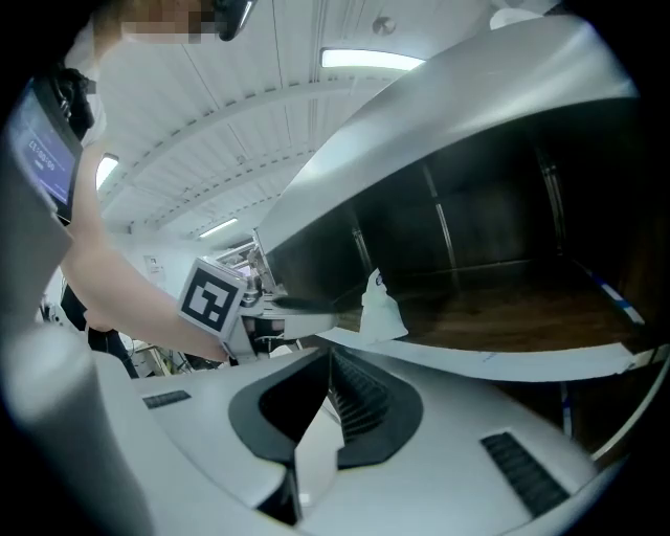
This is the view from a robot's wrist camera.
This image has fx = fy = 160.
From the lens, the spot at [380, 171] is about 5 in away.
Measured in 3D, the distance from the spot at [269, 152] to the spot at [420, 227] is 112 in.
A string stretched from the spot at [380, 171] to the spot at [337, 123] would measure 113 in.
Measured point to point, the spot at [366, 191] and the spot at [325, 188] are 2 in apart.
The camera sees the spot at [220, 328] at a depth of 6 in.
